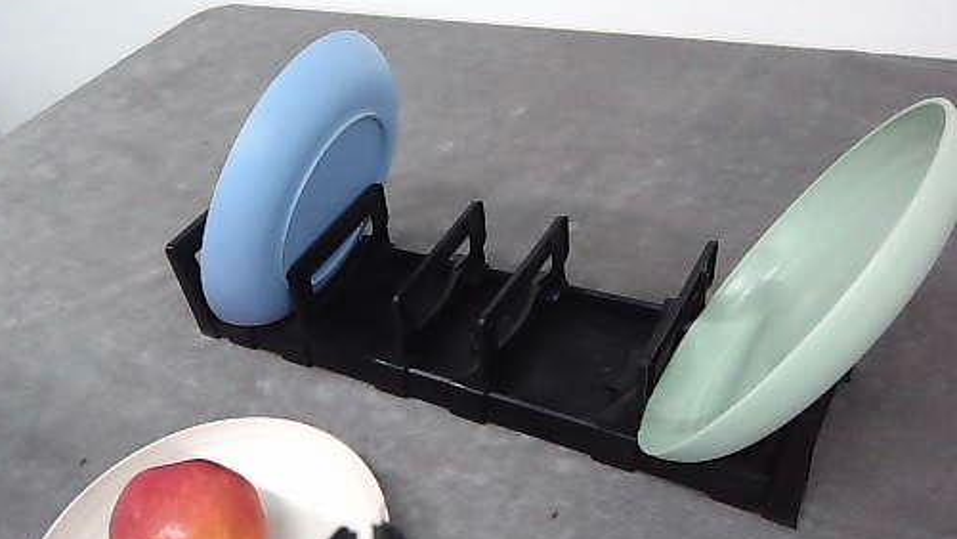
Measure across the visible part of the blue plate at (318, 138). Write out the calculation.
Real size ~ 18.3 cm
Edge pixels: (206, 301), (381, 55)
Apparent size = sqrt((381 - 206)**2 + (301 - 55)**2) = 302 px
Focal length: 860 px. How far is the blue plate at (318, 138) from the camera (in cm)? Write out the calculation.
Distance = focal length * real size / apparent size = 860 * 18.3 / 302 = 52.1 cm
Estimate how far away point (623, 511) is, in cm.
44.5
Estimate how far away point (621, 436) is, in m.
0.451
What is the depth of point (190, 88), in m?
0.951
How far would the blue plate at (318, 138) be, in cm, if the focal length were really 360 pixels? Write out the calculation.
Distance = focal length * real size / apparent size = 360 * 18.3 / 302 = 21.8 cm
